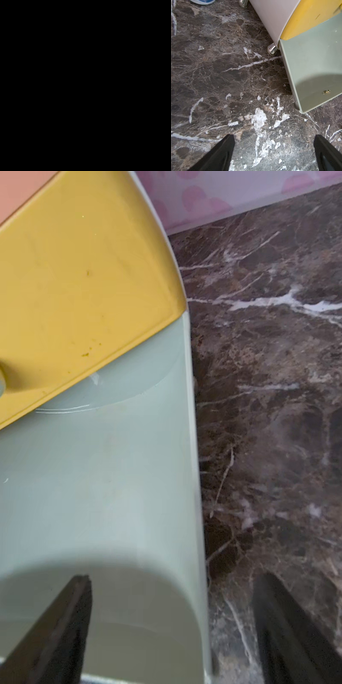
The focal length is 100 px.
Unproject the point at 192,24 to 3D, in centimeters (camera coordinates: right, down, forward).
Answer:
(-12.2, -11.3, 21.5)

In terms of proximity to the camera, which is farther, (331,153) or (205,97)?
(205,97)

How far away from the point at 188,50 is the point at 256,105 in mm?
160

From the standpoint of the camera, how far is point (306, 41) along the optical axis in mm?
204

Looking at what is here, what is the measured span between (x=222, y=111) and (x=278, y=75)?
0.141 meters

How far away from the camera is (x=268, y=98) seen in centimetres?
21.9

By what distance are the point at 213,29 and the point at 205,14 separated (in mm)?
33

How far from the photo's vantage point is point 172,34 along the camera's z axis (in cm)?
20.5

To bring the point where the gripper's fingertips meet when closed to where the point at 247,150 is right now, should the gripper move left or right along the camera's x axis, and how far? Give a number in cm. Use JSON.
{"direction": "left", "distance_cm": 3.4}

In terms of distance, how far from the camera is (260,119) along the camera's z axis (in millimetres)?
208

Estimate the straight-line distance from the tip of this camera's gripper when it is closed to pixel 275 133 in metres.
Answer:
0.129

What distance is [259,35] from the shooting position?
241 mm

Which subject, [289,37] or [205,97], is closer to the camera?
[289,37]

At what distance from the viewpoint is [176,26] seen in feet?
0.686

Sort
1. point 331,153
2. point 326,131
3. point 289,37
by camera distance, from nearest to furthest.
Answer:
point 331,153 < point 289,37 < point 326,131

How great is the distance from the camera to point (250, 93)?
0.213 m

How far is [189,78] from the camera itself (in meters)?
0.198

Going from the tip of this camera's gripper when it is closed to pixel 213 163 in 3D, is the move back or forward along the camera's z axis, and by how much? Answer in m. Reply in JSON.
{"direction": "back", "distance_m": 0.022}

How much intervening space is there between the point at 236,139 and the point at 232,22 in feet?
0.773

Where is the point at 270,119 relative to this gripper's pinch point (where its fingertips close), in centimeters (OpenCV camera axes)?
(1.5, 2.2, 11.8)

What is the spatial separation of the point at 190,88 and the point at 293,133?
227mm

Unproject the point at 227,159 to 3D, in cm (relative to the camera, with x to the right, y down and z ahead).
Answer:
(-2.4, 6.1, 9.0)

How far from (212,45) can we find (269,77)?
0.134 m

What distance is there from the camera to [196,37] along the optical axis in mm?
213

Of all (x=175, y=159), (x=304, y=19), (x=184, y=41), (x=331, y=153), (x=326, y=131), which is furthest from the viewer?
(x=326, y=131)

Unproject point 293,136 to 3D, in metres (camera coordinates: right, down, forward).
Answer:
(0.087, 0.114, 0.215)

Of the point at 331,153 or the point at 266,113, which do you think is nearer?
the point at 331,153
